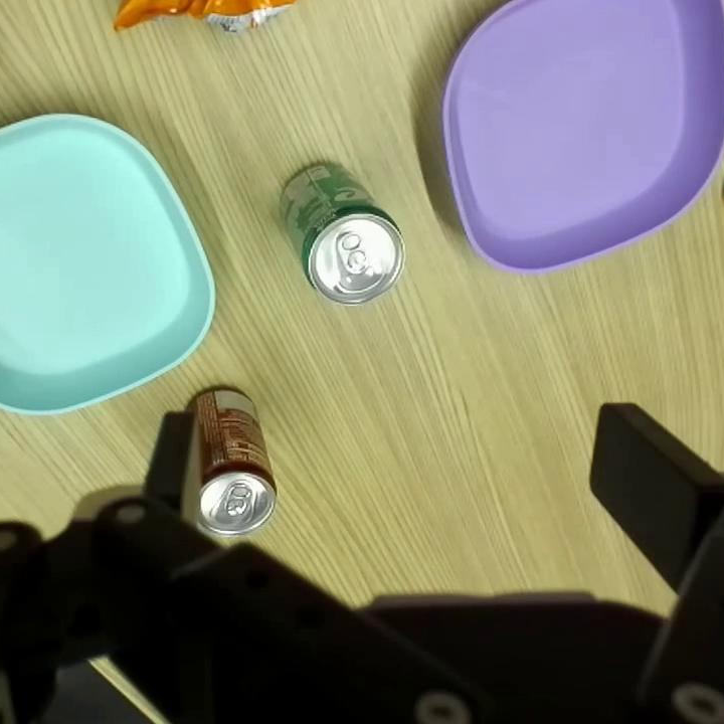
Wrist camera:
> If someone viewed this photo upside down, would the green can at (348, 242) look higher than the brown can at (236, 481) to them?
No
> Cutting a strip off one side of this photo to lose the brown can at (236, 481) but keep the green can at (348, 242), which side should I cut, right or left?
Left
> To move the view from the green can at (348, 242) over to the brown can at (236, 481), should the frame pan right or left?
Left
